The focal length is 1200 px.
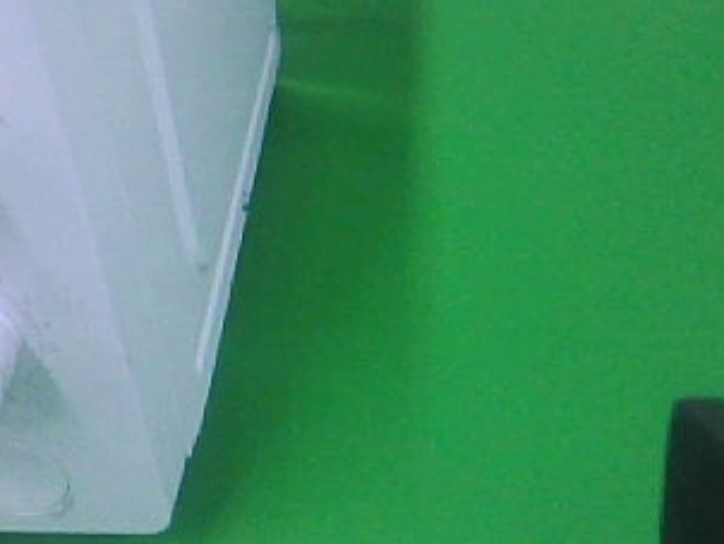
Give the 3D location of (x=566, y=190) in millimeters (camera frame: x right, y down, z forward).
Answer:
(91, -36, 536)

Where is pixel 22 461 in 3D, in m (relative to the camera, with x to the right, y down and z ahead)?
(-0.103, 0.057, 0.364)

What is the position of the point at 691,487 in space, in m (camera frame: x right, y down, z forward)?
(0.029, 0.019, 0.110)

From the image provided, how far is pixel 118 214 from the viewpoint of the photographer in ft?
1.08

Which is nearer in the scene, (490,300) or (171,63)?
(171,63)

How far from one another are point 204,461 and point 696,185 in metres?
0.25

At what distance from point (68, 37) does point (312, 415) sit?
0.20 m

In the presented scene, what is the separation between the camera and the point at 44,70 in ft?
0.89

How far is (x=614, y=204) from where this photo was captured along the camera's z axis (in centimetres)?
52.9

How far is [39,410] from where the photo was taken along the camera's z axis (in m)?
0.35

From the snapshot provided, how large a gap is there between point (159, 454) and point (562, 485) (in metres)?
0.14

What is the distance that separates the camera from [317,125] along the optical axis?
0.57 meters

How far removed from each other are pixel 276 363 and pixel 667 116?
0.775 feet

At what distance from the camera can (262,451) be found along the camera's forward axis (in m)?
0.43

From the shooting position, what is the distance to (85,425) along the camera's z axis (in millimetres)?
354

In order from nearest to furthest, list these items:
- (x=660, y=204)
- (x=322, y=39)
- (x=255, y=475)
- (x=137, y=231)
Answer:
1. (x=137, y=231)
2. (x=255, y=475)
3. (x=660, y=204)
4. (x=322, y=39)

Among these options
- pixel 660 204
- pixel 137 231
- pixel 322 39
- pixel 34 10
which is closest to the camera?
pixel 34 10

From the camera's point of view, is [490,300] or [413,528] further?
[490,300]

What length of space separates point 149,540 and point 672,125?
12.39 inches

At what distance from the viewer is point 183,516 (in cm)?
41.0

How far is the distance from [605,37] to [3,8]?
1.385ft

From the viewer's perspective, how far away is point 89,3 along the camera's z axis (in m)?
0.30

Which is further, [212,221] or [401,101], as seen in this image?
[401,101]
